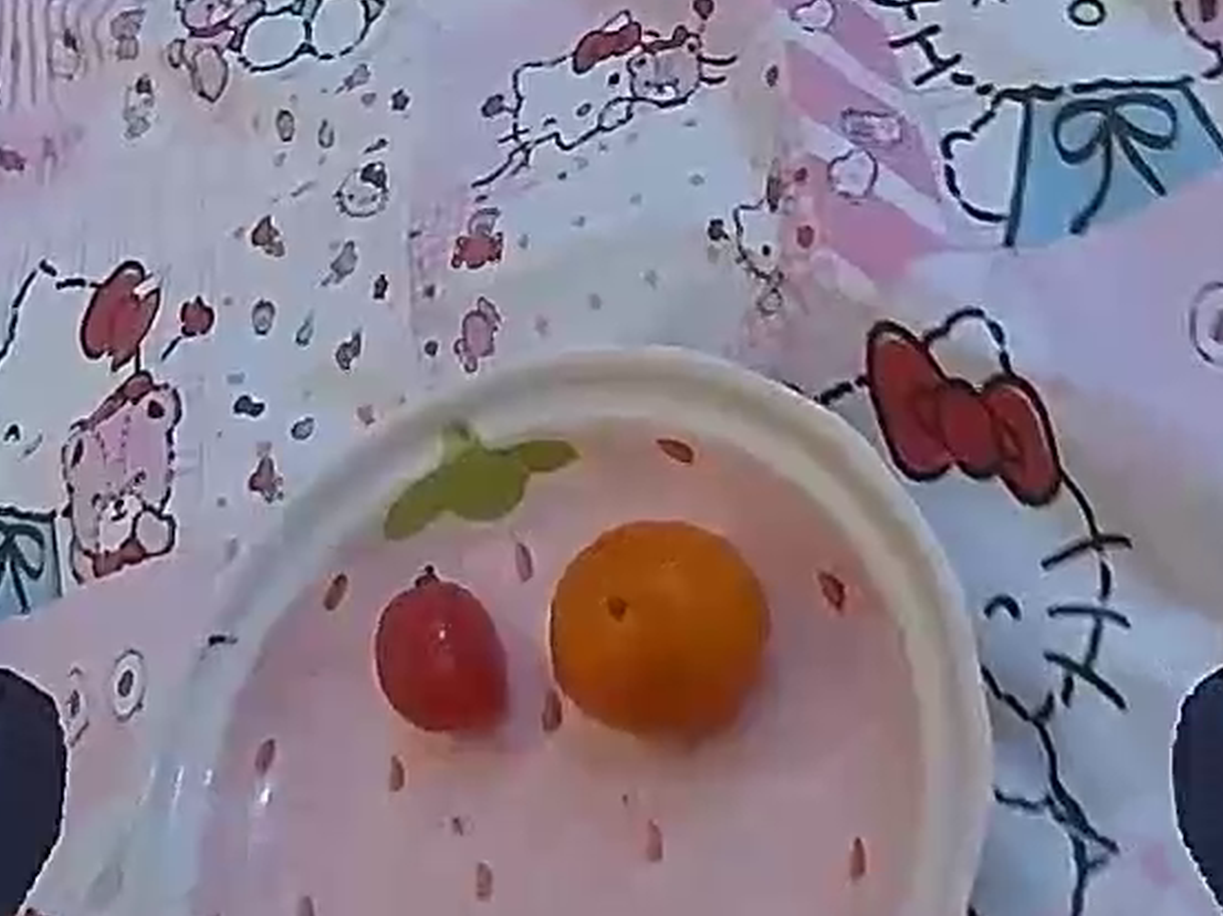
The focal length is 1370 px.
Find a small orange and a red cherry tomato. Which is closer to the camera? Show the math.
Small orange: pixel (653, 611), depth ~ 25.4 cm
Red cherry tomato: pixel (445, 680), depth ~ 28.3 cm
Depths: 25.4 < 28.3
Closer: small orange
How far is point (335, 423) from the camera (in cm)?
34.7
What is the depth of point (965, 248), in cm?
27.0
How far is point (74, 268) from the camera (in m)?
0.436
